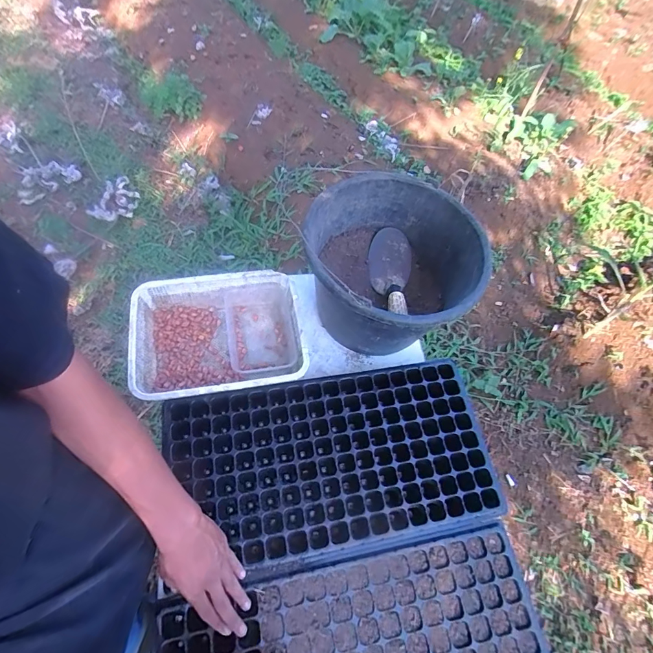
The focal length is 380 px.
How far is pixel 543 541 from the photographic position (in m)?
1.181

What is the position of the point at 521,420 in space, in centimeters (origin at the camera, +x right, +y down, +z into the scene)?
(69.2, 33.3, 136.5)

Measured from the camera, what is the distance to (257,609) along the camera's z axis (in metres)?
0.515

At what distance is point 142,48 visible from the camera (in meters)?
2.004

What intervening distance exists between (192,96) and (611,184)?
209.8 centimetres

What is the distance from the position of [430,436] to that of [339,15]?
7.702ft

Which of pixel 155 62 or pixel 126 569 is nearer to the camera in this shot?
pixel 126 569

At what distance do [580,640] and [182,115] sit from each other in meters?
2.492

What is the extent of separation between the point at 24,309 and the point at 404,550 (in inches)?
22.01

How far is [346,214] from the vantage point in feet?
2.352

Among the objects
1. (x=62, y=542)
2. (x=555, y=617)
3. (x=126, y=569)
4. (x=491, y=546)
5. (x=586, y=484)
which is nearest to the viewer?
(x=62, y=542)

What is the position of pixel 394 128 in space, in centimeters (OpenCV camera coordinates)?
(36.0, -105.3, 204.5)

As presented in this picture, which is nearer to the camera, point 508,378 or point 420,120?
point 508,378

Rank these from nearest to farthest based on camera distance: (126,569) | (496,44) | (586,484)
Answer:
(126,569) → (586,484) → (496,44)

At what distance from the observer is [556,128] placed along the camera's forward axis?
1.803 metres

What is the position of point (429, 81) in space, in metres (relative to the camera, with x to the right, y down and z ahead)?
(0.543, -1.288, 2.019)

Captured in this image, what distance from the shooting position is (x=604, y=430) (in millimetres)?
1328

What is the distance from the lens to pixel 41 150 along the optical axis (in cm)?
166.3

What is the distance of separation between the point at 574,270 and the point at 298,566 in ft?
5.794

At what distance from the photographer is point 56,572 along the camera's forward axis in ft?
1.075

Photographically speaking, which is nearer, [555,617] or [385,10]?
[555,617]

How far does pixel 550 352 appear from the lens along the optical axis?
1.443 meters

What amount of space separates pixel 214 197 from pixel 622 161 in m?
2.022
